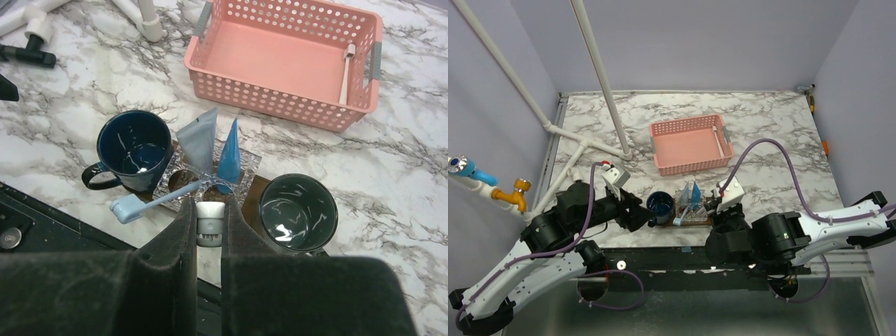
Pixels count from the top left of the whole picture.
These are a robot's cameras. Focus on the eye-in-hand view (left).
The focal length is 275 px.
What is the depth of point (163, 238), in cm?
9.1
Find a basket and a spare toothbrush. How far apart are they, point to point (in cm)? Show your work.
Basket: pixel (280, 97), depth ≈ 42.3 cm
Spare toothbrush: pixel (345, 70), depth ≈ 51.3 cm
Offset in the image plane ≈ 16.2 cm
Depth offset = 51.3 - 42.3 = 9.0 cm
Total distance = √(offset in the image plane² + depth offset²) = √(16.2² + 9.0²) = 18.5 cm
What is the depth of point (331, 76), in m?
0.514
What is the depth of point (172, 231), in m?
0.098
